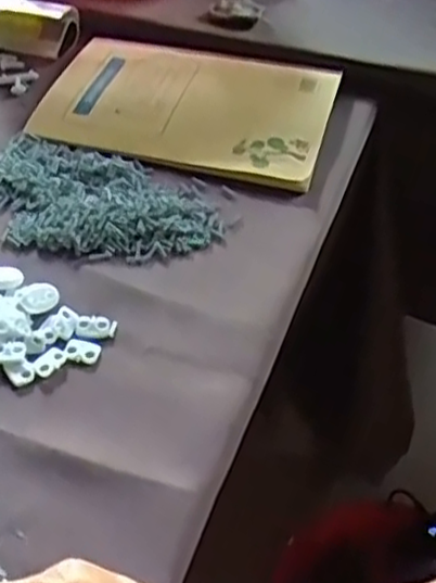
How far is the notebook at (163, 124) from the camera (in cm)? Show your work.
Endpoints: (55, 80), (323, 134)
Real span ≈ 20.3 cm
Span in pixels = √((323 − 55)² + (134 − 80)²) = 273 px
Focal length ≈ 780 px
Depth = focal length × real span / span in pixels = 780 × 20.3 / 273 = 58.0 cm
